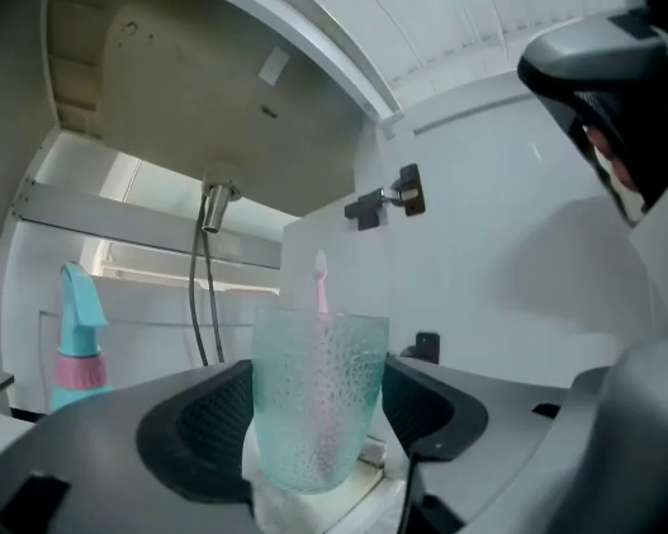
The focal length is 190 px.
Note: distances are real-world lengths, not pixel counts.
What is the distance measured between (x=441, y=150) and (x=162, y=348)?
631 millimetres

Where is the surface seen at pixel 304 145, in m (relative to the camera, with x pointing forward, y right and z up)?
(0.279, -0.046, 0.200)

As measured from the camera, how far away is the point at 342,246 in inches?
10.31

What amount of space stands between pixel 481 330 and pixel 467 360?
28 millimetres

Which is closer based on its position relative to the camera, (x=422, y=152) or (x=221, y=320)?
(x=422, y=152)

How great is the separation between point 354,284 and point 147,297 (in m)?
0.455

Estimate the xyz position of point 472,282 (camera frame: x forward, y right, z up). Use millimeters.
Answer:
(143, 117, -13)

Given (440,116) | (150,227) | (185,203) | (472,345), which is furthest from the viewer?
(185,203)

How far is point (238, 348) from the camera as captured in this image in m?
0.484

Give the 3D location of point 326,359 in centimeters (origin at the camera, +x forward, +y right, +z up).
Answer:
(7.2, -0.3, -3.7)

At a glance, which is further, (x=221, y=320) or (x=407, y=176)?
(x=221, y=320)

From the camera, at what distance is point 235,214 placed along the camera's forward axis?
1.809ft

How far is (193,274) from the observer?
14.15 inches

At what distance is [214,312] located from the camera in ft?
1.255

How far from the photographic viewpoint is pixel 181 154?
0.818ft

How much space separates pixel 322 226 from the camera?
302 millimetres

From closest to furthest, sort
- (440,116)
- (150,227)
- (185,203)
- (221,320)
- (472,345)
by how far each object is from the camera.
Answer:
1. (472,345)
2. (440,116)
3. (150,227)
4. (221,320)
5. (185,203)

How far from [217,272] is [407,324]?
20.09 inches

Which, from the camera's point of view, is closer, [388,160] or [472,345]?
[472,345]

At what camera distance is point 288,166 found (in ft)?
1.064

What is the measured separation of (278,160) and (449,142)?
26.8 cm

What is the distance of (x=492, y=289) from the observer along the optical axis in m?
0.131

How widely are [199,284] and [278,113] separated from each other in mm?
413
